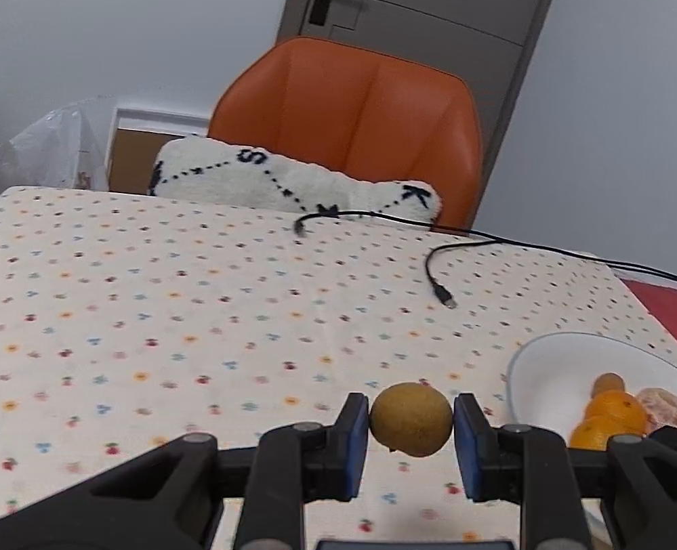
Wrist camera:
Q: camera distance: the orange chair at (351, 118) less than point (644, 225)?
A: Yes.
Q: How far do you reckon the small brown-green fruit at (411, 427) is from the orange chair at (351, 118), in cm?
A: Just about 80.1 cm.
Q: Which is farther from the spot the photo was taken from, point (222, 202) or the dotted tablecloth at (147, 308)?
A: Point (222, 202) sits farther back.
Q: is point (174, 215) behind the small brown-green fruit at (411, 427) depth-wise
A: Yes.
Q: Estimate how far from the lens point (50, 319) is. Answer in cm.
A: Approximately 29.1 cm.
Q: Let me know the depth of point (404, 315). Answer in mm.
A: Looks like 389 mm.
